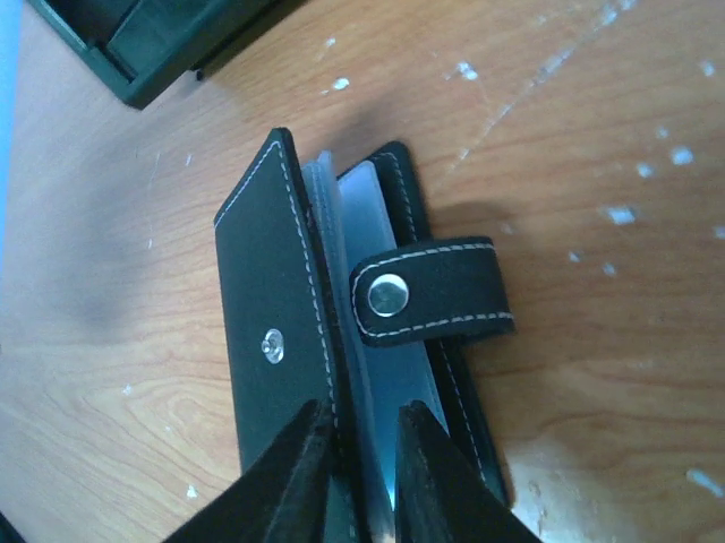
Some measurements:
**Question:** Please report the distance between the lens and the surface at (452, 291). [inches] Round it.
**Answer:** 4 inches or so.

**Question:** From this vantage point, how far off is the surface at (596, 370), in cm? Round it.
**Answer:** About 9 centimeters from the camera.

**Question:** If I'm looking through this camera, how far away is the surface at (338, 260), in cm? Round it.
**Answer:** It's roughly 10 centimeters from the lens.

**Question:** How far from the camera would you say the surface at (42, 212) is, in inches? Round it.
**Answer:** Around 15 inches.

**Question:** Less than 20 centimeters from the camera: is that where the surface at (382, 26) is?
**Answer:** Yes.

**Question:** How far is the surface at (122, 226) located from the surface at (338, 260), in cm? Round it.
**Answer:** I get 22 centimeters.

